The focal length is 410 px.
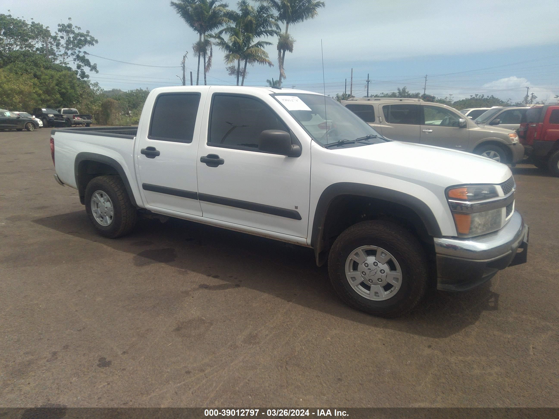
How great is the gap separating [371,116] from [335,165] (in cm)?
735

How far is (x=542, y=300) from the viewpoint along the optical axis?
3738 millimetres

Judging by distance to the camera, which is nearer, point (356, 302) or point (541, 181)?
point (356, 302)

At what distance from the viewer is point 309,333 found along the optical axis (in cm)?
319

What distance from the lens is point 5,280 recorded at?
159 inches

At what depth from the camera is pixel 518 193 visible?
8523 mm

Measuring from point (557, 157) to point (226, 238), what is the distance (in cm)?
961

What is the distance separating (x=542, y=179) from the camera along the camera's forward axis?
34.8ft

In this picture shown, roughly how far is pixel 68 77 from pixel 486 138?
4751 centimetres

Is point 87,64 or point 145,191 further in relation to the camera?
point 87,64

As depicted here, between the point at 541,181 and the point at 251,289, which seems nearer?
the point at 251,289

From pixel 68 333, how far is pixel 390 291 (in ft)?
8.32

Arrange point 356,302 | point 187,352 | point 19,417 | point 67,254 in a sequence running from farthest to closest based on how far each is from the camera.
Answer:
point 67,254 > point 356,302 > point 187,352 > point 19,417

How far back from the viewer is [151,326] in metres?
3.26

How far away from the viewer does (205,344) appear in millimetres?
3031

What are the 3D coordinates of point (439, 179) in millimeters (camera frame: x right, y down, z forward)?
(1191, -224, 3078)

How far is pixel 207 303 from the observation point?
365cm

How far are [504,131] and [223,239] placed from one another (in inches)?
327

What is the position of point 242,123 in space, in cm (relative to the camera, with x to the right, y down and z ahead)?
(-36, -84, 405)

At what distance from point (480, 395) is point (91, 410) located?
7.60ft

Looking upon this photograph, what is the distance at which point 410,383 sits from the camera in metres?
2.64

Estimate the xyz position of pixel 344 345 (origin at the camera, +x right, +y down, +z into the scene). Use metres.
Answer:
(0.48, 1.00, 3.04)

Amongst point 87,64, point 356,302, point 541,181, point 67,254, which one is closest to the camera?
point 356,302
